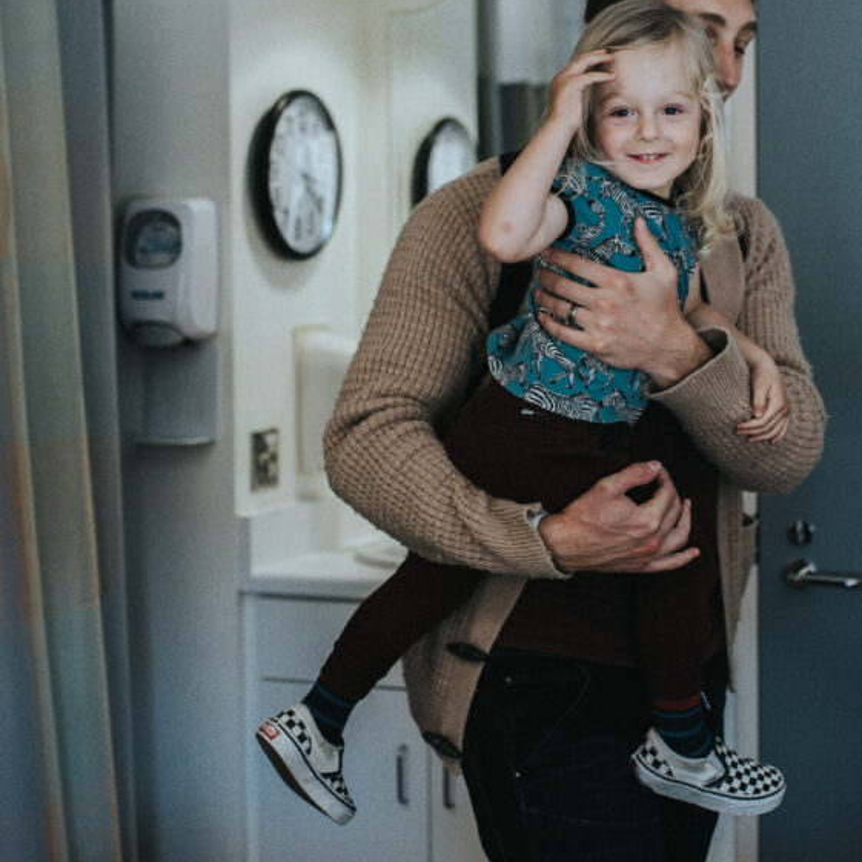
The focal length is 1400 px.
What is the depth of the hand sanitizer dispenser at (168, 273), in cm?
261.7
